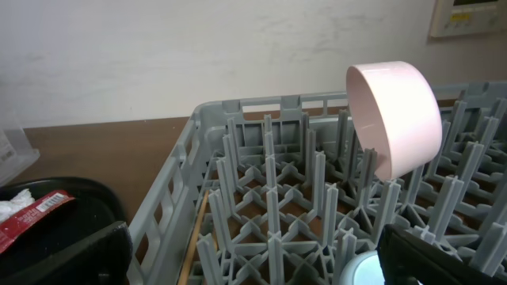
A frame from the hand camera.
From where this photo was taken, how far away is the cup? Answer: 20.6 centimetres
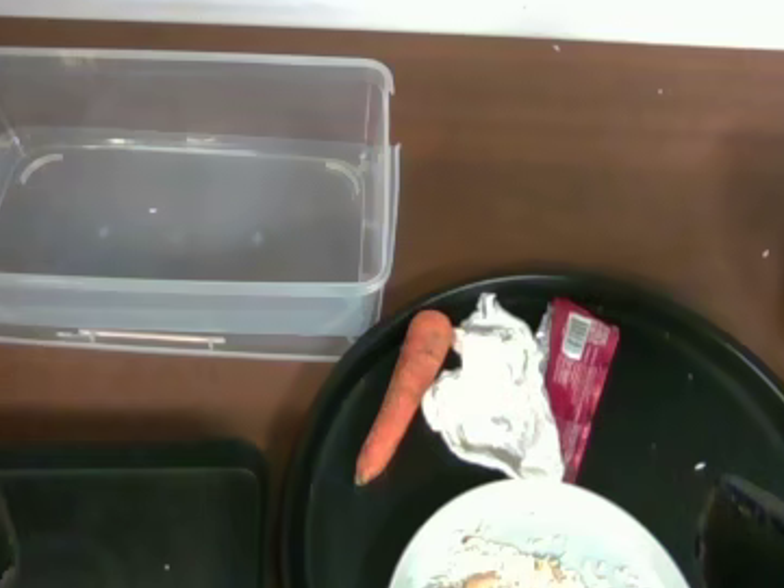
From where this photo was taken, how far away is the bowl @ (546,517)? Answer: 44.4 centimetres
